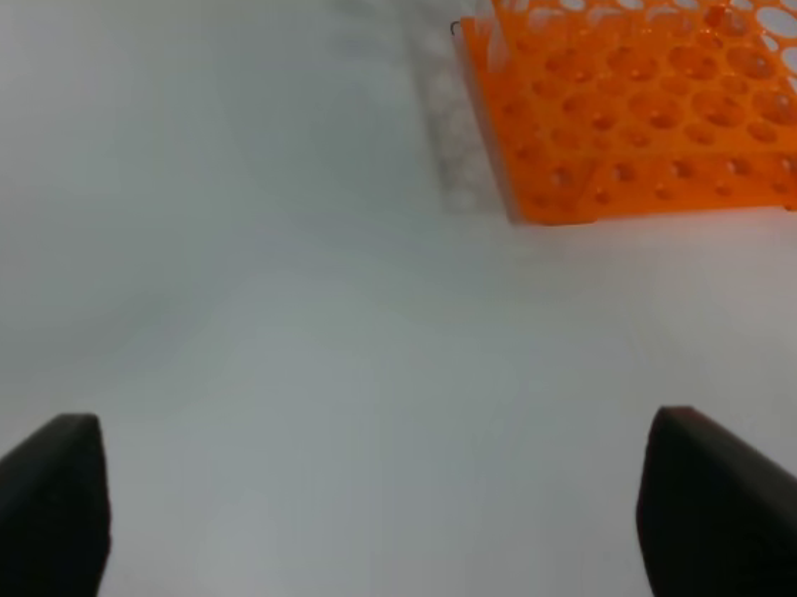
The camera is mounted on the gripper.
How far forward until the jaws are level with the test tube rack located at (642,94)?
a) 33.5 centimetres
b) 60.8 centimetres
a)
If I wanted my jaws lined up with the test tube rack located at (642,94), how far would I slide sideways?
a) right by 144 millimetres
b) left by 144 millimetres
a)
